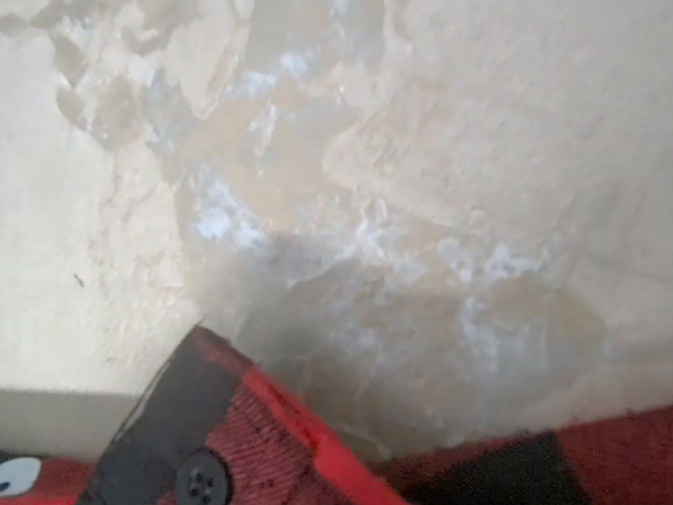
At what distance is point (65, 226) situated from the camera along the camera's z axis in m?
0.166

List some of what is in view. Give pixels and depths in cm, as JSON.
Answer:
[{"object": "cuff", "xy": [202, 493], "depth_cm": 9.8}]

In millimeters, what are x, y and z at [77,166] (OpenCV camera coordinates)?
(-74, -22, 164)

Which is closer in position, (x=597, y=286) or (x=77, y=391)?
(x=597, y=286)

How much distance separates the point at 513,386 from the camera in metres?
0.110

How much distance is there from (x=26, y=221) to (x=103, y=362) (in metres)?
0.049

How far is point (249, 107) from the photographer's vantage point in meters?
0.140

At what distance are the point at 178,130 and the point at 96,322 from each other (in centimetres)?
5.6

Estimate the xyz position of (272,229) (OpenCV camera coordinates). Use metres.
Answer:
(-0.015, -0.005, 0.135)

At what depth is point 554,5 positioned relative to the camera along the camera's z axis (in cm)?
11.1

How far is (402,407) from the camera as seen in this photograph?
119 millimetres

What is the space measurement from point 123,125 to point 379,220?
0.079m

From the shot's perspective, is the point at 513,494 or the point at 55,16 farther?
the point at 55,16

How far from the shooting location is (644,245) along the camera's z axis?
0.332ft

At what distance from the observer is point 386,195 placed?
4.86 inches

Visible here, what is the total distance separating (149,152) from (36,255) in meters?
0.050

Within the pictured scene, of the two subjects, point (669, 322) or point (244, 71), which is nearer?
point (669, 322)

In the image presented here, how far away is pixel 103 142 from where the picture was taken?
16.0 cm
